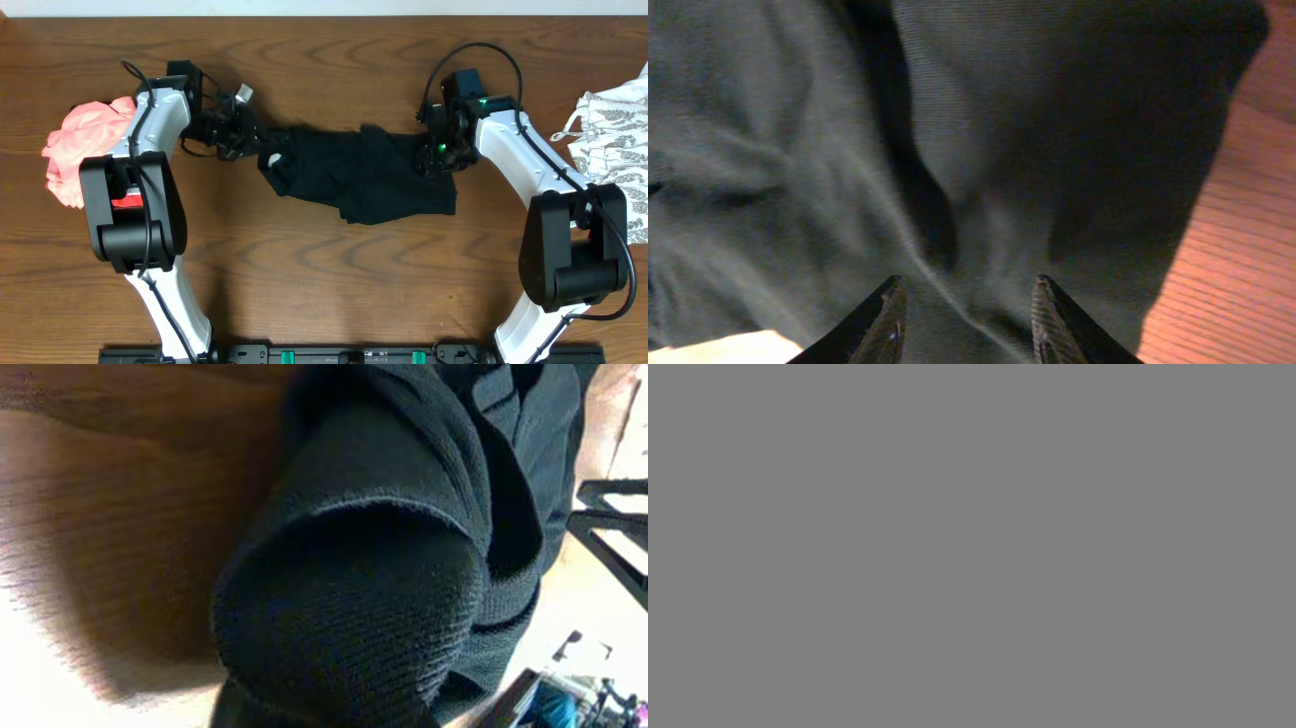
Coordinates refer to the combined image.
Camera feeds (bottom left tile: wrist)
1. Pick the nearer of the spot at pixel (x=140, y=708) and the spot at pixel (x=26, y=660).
the spot at pixel (x=26, y=660)
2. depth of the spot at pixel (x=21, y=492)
about 12.2 centimeters
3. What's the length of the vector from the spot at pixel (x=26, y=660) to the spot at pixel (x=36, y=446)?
about 5.7 centimeters
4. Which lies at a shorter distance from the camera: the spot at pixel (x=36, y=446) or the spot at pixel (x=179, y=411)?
the spot at pixel (x=36, y=446)
